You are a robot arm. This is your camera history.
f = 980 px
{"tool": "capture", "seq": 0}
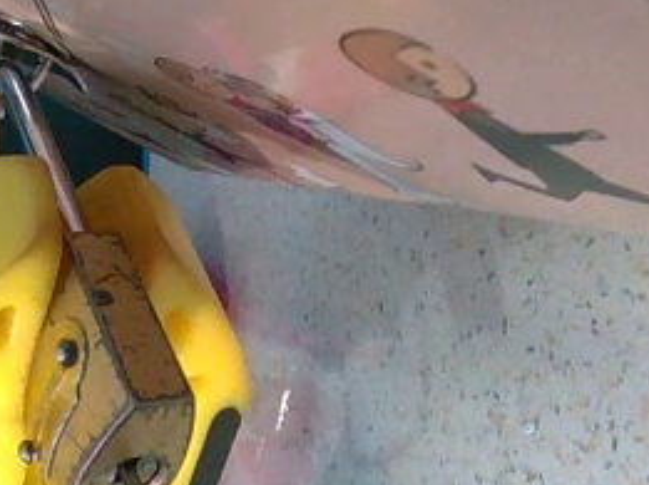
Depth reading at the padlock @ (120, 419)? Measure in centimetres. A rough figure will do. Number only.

10

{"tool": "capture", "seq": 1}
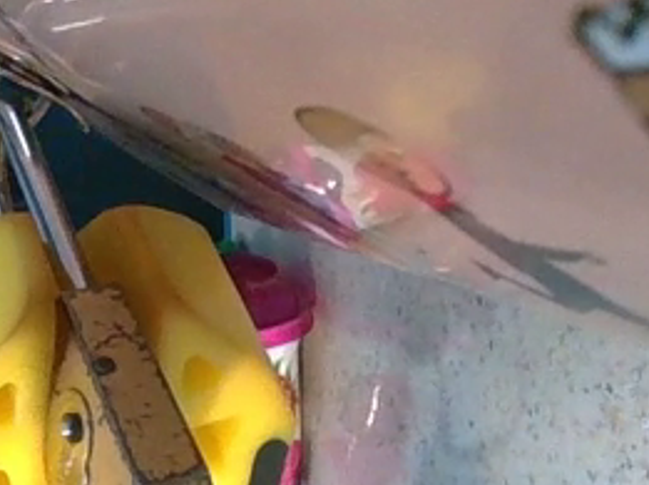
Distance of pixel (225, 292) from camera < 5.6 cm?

No.

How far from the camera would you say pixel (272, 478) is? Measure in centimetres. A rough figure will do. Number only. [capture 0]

41

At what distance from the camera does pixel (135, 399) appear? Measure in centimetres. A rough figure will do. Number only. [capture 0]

10

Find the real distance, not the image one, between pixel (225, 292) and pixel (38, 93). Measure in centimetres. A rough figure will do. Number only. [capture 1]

3

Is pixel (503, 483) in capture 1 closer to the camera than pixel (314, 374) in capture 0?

Yes.

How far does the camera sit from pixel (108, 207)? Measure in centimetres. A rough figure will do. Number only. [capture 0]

12

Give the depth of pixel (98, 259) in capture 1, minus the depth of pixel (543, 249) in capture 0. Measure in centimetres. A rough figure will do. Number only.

-13

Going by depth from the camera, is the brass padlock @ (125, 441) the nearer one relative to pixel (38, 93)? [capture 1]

Yes.

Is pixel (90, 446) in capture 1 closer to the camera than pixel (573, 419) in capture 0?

Yes.

